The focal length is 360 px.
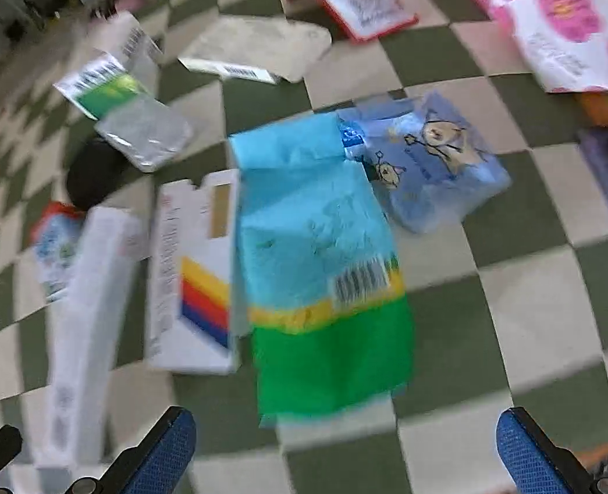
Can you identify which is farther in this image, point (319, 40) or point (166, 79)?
point (166, 79)

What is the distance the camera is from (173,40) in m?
0.364

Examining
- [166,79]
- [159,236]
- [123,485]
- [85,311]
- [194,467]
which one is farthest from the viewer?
[166,79]

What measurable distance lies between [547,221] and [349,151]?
0.143 m

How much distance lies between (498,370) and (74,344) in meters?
0.298

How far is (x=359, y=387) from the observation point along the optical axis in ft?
0.545

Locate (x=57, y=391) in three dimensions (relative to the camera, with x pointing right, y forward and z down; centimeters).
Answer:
(-20.2, 22.1, 10.2)

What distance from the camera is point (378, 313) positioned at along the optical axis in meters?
0.178

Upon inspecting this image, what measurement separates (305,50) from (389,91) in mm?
85

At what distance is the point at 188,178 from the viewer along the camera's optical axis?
0.281 meters

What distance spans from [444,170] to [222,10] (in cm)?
34.4

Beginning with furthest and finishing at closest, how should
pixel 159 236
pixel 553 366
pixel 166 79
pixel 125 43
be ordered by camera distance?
1. pixel 166 79
2. pixel 125 43
3. pixel 159 236
4. pixel 553 366

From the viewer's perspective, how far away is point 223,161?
27.7 cm

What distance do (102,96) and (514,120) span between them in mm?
383

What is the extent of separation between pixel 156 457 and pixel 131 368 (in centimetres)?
19.5

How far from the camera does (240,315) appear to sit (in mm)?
233

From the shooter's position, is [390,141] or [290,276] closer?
[290,276]

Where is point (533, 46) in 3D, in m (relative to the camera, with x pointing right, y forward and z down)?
(0.177, 0.218, -0.176)

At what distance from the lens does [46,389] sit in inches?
10.44

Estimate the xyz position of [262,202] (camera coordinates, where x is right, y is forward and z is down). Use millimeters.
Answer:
(-28, 243, -31)

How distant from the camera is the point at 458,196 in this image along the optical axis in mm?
202

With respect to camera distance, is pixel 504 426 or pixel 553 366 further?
pixel 553 366

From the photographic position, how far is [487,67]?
0.252m
